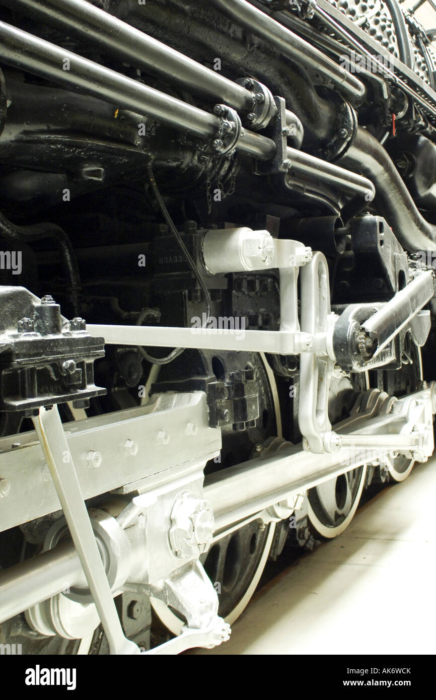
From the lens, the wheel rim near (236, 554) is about 15.7 feet away.
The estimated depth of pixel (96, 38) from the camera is 9.9 feet.
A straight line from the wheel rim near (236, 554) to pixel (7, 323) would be 7.8 feet long.
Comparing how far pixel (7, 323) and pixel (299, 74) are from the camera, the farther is pixel (299, 74).
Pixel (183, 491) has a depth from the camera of 11.9 feet.
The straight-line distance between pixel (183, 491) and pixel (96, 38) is 5.3 feet.
